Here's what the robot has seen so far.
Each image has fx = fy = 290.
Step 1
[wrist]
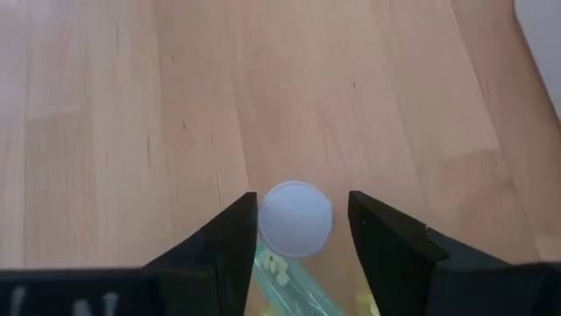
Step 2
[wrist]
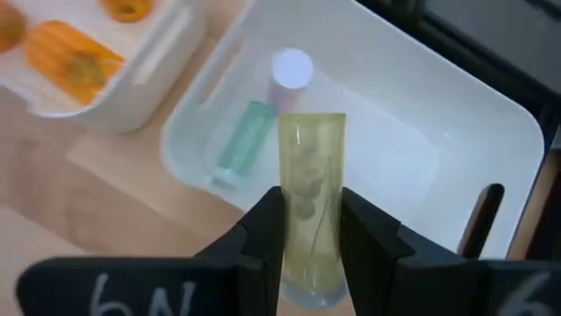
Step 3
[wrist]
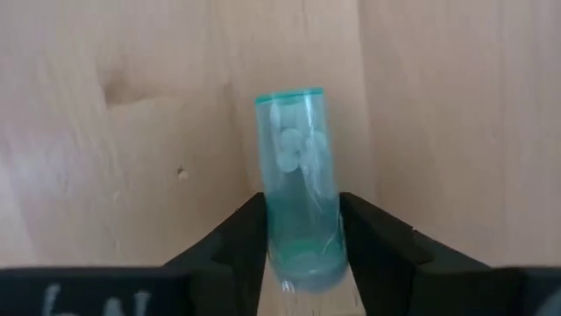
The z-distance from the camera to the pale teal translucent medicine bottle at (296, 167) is three inches.
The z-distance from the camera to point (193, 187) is four inches.
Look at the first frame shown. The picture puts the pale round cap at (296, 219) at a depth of four inches.
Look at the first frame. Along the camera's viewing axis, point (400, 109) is six inches out.
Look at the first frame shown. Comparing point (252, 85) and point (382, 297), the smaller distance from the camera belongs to point (382, 297).
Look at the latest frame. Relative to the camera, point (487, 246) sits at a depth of four inches.
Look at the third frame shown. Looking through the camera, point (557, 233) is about four inches away.
